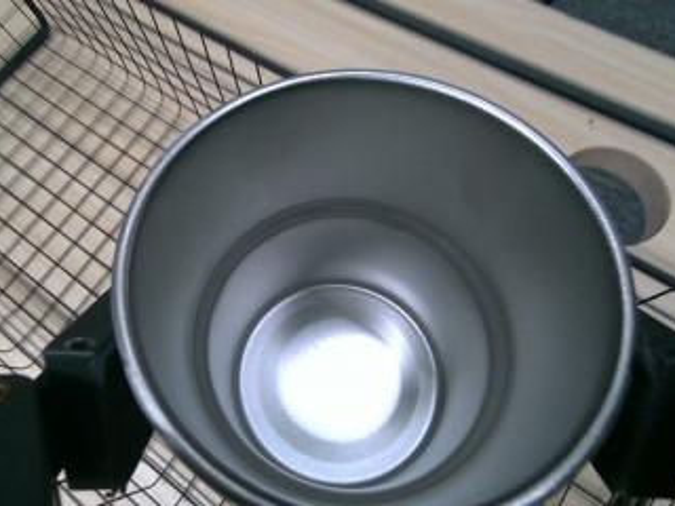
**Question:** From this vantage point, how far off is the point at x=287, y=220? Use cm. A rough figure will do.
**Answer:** 10 cm

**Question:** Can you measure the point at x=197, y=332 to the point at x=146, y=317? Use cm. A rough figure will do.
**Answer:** 2 cm

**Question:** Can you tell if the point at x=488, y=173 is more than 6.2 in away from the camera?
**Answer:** no

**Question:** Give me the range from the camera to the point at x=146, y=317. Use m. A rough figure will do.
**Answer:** 0.06 m

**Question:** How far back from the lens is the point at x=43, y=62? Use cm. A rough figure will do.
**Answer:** 25 cm

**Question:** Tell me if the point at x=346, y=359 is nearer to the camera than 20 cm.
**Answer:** yes

